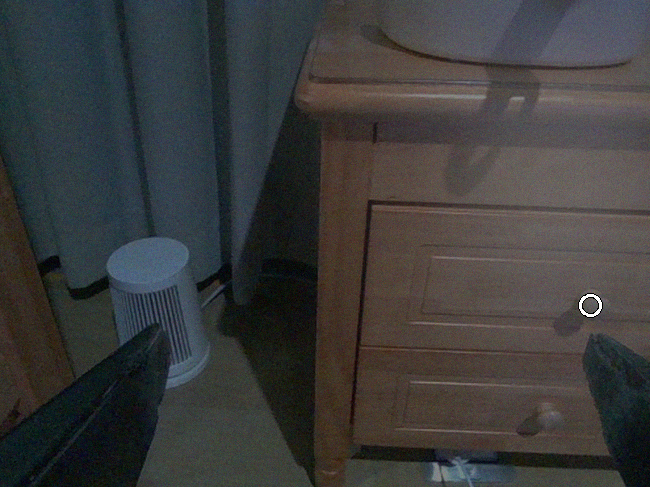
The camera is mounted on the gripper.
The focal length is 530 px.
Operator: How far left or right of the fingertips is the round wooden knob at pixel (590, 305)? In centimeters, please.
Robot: 20.7 right
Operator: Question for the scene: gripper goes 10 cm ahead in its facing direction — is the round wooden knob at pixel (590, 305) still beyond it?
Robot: Yep
